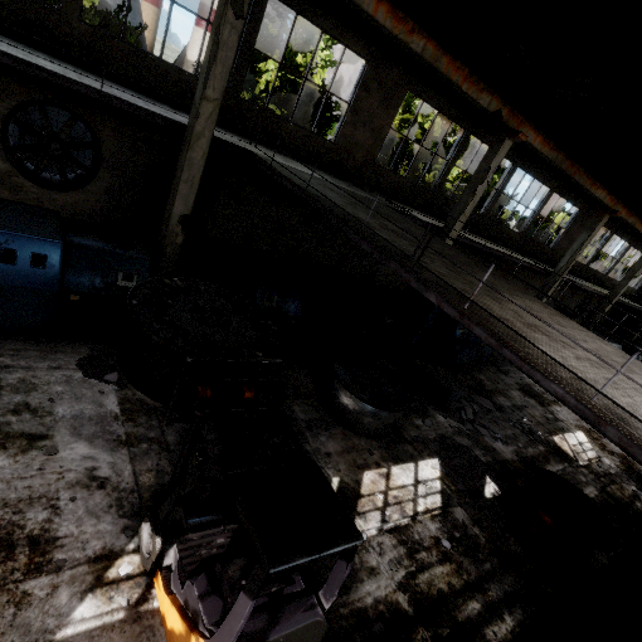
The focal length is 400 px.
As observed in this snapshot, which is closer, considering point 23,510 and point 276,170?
point 23,510

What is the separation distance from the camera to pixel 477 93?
1265cm

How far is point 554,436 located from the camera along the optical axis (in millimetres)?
13665

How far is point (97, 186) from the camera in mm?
11620

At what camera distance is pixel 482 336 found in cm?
531

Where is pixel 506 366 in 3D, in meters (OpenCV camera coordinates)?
(8.31, 2.13, 18.12)

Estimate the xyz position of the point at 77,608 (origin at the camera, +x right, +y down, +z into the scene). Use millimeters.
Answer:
(-2630, 3112, 4091)

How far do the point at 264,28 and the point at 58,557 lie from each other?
65.2ft

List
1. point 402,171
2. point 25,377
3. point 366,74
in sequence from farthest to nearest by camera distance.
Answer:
point 402,171
point 366,74
point 25,377

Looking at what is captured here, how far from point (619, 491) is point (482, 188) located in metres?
10.9

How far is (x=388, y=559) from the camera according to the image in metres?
6.36

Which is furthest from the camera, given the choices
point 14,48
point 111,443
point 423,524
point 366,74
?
point 366,74

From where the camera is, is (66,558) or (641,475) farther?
(641,475)

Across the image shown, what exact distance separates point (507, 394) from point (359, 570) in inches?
446

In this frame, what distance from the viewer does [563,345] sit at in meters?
6.11

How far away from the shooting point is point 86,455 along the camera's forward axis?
5713mm

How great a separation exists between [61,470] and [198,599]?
2.99 metres

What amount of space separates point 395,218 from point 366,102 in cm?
539

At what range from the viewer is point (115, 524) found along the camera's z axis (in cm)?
503

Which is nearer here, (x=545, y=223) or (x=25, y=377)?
(x=25, y=377)

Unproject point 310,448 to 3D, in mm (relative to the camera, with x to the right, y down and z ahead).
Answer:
(-219, 2577, 7885)

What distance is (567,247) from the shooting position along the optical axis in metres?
26.5

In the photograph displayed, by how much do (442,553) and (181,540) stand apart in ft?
15.8
